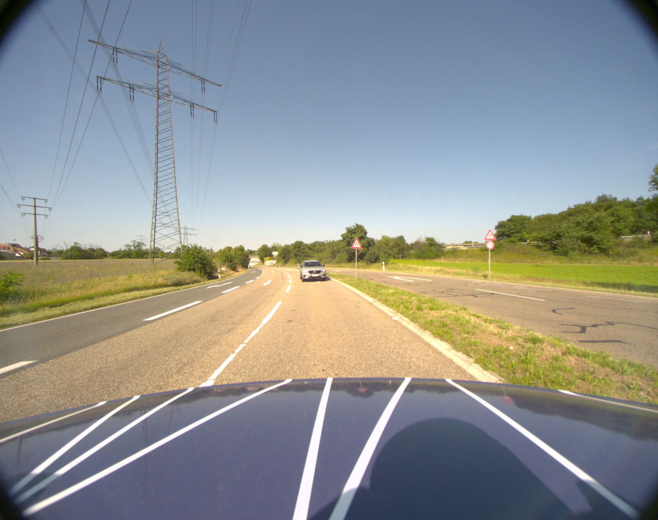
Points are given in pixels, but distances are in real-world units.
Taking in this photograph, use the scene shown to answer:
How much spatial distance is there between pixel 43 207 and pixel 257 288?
79.4 meters

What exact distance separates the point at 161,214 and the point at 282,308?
5899 centimetres

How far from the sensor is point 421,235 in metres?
66.4

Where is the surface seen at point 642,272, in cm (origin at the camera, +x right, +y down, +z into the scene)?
(2799, 87, 2070)

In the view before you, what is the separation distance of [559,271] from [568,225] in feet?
91.0

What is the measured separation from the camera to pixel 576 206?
215ft

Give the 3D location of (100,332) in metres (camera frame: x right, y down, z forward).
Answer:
(-5.99, 1.81, 6.03)

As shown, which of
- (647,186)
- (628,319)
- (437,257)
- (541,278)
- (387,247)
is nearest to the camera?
(628,319)

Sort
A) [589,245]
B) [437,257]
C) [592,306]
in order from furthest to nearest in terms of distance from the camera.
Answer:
[437,257], [589,245], [592,306]

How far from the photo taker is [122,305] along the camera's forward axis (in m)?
10.2

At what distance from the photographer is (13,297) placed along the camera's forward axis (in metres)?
9.78

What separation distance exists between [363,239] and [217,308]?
3922 cm

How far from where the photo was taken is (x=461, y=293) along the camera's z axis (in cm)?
1017

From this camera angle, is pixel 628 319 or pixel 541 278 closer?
pixel 628 319

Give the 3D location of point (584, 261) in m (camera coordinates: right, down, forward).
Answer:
(38.93, -0.15, 35.41)

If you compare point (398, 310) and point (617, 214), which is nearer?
point (398, 310)

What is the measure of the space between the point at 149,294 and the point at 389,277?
16645 mm

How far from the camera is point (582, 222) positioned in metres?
41.0

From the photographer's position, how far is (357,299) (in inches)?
371

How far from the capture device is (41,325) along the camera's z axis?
7131 mm

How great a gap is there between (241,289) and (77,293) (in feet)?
26.7

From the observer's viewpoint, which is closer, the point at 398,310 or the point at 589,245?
the point at 398,310

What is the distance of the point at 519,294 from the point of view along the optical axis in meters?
9.38
